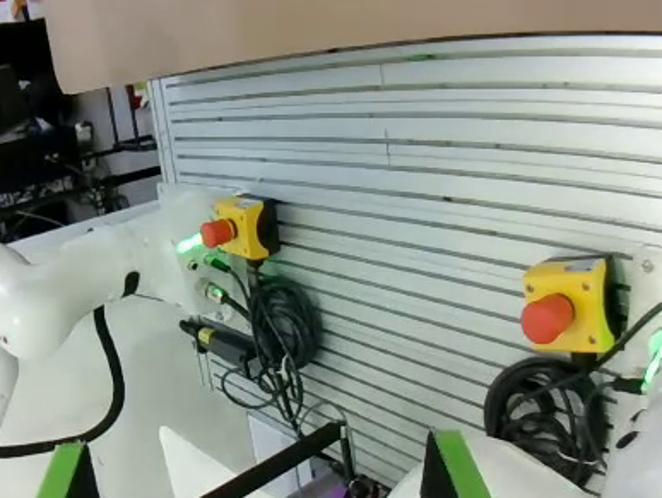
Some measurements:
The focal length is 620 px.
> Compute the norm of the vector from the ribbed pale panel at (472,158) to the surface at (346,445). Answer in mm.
479 millimeters
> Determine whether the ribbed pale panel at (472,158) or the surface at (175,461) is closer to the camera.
The ribbed pale panel at (472,158)
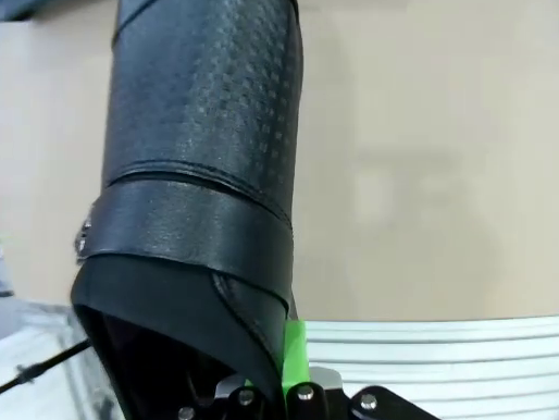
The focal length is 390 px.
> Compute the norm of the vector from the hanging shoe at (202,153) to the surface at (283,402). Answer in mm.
79 millimeters
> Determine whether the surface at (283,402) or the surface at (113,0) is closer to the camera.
The surface at (283,402)
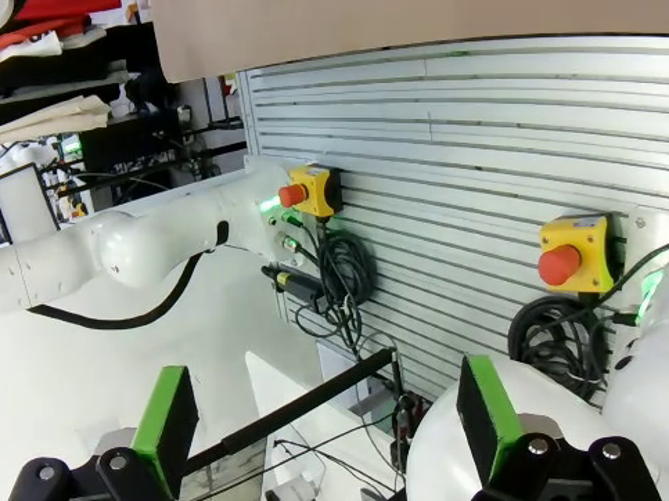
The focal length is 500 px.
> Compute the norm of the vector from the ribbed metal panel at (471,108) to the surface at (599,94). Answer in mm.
180 millimeters
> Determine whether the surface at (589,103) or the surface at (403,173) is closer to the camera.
The surface at (589,103)
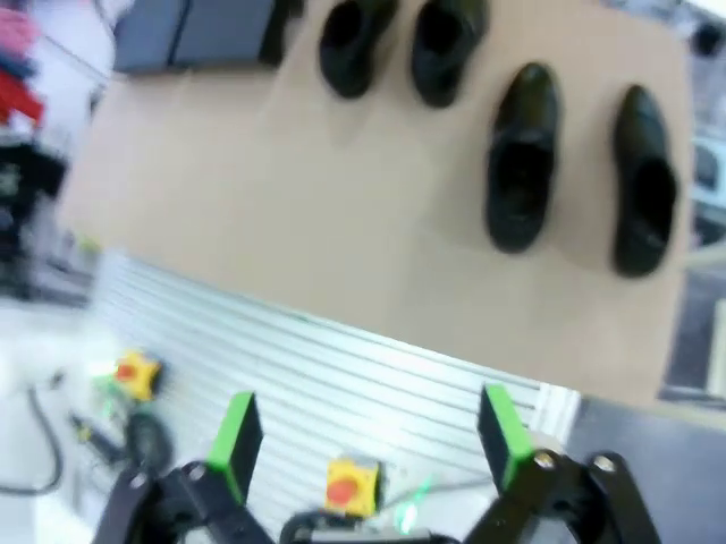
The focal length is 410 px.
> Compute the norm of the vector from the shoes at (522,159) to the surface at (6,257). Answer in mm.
3156 millimeters
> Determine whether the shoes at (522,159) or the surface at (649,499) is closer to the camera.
The shoes at (522,159)
